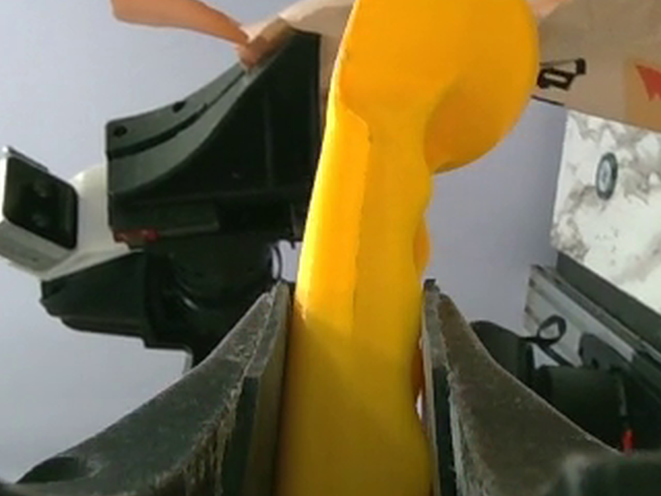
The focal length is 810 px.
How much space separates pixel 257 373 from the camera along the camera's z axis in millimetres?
108

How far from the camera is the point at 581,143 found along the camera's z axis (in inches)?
29.26

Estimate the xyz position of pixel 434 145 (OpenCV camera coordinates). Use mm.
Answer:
(23, -23, 179)

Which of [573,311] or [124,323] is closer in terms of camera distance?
[124,323]

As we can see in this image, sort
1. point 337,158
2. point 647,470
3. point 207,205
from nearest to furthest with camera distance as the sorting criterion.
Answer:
point 647,470 → point 337,158 → point 207,205

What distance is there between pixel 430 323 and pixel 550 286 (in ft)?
2.294

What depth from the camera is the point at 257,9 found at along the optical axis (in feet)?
2.649

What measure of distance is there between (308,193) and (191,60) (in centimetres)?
45.6

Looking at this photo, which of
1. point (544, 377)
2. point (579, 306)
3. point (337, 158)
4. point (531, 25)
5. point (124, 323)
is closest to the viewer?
point (337, 158)

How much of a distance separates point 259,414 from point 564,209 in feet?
2.338

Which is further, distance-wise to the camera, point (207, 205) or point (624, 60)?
point (207, 205)

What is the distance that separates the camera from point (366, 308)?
134 millimetres

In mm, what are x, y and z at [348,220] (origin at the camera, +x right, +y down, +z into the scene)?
(3, -5, 148)

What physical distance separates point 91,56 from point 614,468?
82.9cm

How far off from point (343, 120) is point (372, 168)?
0.014 meters

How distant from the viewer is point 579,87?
0.258 meters

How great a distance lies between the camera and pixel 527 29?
184 millimetres

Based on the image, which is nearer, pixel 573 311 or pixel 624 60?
pixel 624 60

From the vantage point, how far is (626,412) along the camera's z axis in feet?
1.842

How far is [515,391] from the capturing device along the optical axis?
97 millimetres

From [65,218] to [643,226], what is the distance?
1.324ft

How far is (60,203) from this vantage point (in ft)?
1.333

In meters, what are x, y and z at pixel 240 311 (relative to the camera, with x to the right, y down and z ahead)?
(-0.050, 0.035, 0.470)
